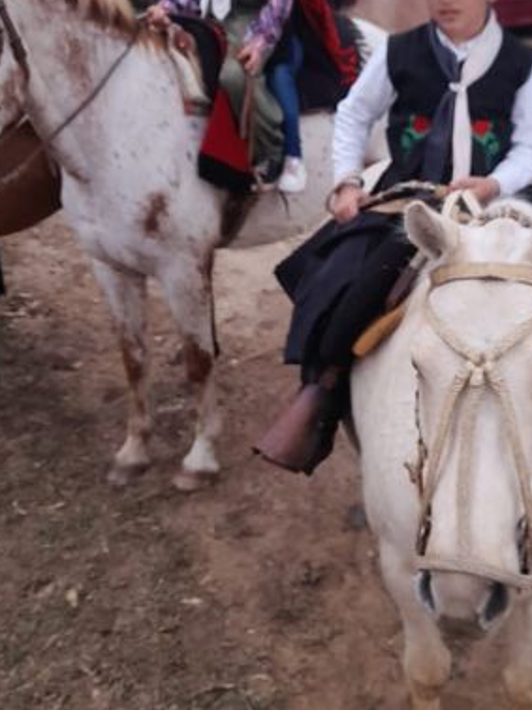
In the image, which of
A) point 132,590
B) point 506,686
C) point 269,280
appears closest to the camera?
point 506,686

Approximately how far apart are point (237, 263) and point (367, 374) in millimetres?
4543

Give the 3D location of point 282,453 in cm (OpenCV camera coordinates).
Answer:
(5, 30, 306)

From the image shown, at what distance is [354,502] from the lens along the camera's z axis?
4527 mm

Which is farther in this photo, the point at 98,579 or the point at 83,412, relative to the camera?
the point at 83,412

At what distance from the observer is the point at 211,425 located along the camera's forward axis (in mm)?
4718

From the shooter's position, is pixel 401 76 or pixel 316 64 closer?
pixel 401 76

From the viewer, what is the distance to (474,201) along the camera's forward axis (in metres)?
2.48

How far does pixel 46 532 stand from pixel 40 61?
197cm

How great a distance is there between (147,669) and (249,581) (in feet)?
1.90

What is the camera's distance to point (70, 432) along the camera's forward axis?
5185 mm

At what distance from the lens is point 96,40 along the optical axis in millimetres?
4072

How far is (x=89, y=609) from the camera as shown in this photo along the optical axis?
3.96m

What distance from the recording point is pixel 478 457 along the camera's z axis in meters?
1.98

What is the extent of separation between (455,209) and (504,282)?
0.44 m

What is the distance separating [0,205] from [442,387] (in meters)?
3.43

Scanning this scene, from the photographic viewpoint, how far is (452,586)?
198cm

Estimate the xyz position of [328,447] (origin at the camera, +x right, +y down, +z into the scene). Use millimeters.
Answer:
(202, 296, 3242)

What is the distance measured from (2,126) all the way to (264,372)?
2.31m

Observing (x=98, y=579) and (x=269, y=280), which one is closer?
(x=98, y=579)

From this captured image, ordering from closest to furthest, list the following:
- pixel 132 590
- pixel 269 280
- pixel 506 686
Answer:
pixel 506 686 < pixel 132 590 < pixel 269 280

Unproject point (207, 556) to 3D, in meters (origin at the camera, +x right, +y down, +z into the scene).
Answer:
(-0.23, 0.82, 4.23)

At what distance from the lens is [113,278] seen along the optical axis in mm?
4597
